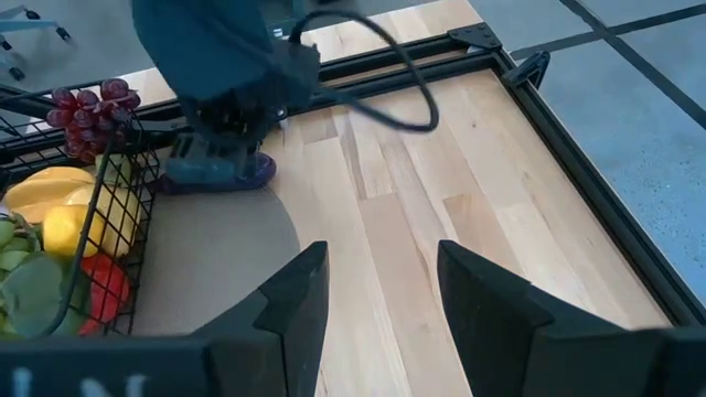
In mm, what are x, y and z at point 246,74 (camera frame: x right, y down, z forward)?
(-60, -71, 204)

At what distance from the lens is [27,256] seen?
28.8 cm

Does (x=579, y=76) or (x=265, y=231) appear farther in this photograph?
(x=579, y=76)

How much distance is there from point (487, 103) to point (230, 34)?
1.277 feet

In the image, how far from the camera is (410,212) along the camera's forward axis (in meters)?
0.409

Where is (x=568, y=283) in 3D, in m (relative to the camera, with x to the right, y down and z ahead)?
(0.214, 0.085, 0.347)

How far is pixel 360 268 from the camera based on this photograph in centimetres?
38.0

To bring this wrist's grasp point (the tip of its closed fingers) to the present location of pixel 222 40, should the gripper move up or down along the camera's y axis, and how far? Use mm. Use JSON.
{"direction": "up", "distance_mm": 101}

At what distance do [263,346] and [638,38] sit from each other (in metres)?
2.344

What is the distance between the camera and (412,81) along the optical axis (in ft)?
1.671

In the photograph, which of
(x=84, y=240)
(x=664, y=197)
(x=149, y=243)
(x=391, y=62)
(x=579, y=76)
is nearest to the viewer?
(x=84, y=240)

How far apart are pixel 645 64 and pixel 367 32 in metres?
1.724

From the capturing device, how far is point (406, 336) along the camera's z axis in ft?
1.110

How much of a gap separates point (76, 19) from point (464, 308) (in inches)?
123.80

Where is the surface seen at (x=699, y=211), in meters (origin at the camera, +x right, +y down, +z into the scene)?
(1.204, 0.048, 1.217)

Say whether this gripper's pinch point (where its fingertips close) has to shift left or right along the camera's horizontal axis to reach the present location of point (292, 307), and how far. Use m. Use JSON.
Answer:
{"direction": "left", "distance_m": 0.021}

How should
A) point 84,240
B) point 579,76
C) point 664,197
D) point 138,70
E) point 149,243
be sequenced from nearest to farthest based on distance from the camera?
point 84,240 → point 149,243 → point 664,197 → point 579,76 → point 138,70

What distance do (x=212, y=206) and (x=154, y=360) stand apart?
1.420 ft

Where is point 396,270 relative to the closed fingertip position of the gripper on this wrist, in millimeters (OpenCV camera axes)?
(38, 58, 265)

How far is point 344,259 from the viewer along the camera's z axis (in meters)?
0.387

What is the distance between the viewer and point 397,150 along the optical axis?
0.457m

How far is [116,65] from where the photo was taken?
2012mm

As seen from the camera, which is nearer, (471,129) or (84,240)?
(84,240)

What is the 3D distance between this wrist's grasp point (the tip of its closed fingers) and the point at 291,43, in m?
0.239

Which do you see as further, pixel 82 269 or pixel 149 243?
pixel 149 243

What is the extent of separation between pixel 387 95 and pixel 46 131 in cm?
49.0

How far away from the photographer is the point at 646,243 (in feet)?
1.131
